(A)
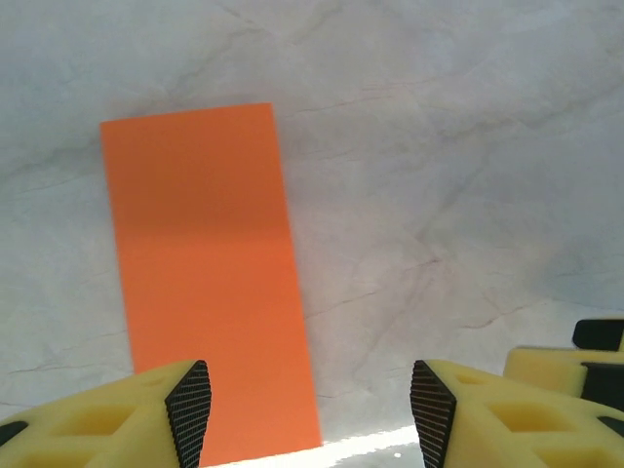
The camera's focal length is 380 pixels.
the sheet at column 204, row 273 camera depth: 8.6 inches
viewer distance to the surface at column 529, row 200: 10.1 inches
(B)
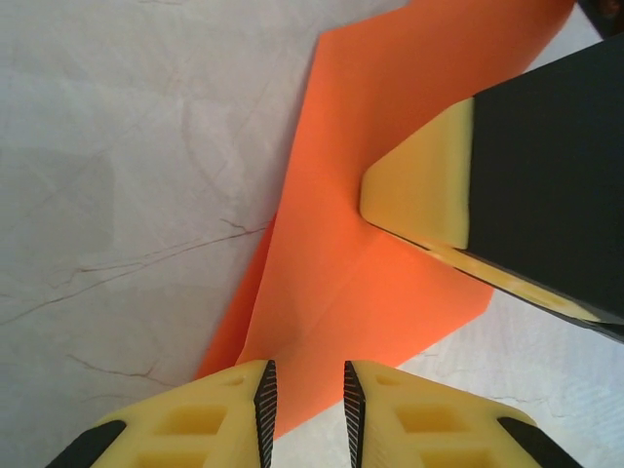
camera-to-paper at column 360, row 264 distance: 4.6 inches
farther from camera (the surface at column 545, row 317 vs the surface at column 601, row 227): the surface at column 545, row 317
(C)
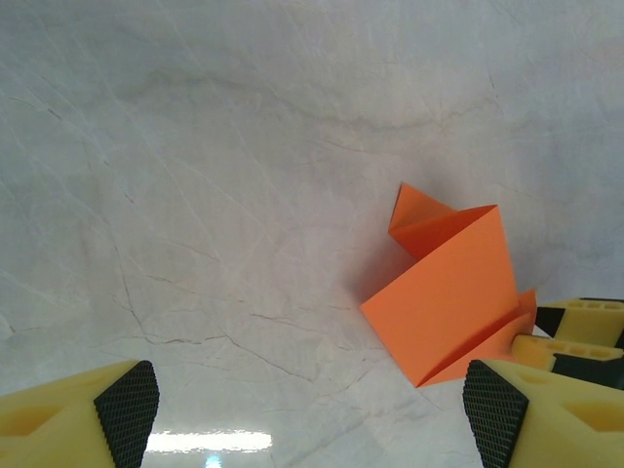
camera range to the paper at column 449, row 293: 8.9 inches
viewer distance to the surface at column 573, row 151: 14.1 inches
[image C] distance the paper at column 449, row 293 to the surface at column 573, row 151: 9.5 inches
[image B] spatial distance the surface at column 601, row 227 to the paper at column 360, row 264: 2.4 inches
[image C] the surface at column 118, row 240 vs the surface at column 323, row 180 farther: the surface at column 323, row 180
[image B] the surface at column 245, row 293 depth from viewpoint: 3.8 inches
